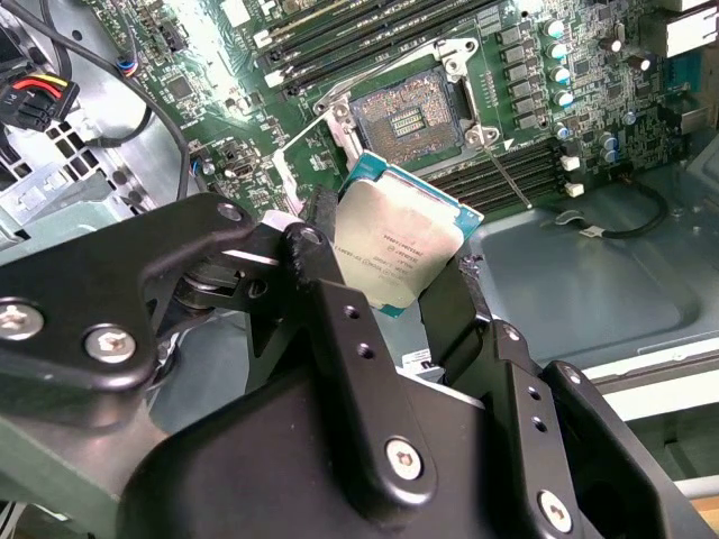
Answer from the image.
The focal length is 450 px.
Can you estimate how far the cpu cover seen at (x=316, y=143) is from the spot at (x=60, y=158)? Reply in plain English.
The spot at (x=60, y=158) and the cpu cover seen at (x=316, y=143) sit about 0.159 m from each other.
i need the depth for the cpu cover seen at (x=316, y=143)
Reply in plain English.
The depth of the cpu cover seen at (x=316, y=143) is 0.289 m.
How far does the spot at (x=521, y=271) lie from the point of view of this shot? Reply in plain English.
From the look of it, the spot at (x=521, y=271) is 0.277 m from the camera.
What is the distance between the camera and the spot at (x=136, y=182)? Reply in plain English.
In camera coordinates, the spot at (x=136, y=182) has a depth of 0.321 m.
Between the spot at (x=60, y=158) and the spot at (x=651, y=284), which is nearer the lens? Reply in plain English.
Looking at the spot at (x=651, y=284) and the spot at (x=60, y=158), what sits nearer the lens is the spot at (x=651, y=284).
Now find how far the spot at (x=592, y=468) is from the spot at (x=521, y=271). Reply in plain English.
From the spot at (x=521, y=271) to the spot at (x=592, y=468) it is 0.195 m.
The spot at (x=449, y=460) is how far from the camera? Reply in plain English.
In camera coordinates, the spot at (x=449, y=460) has a depth of 0.076 m.
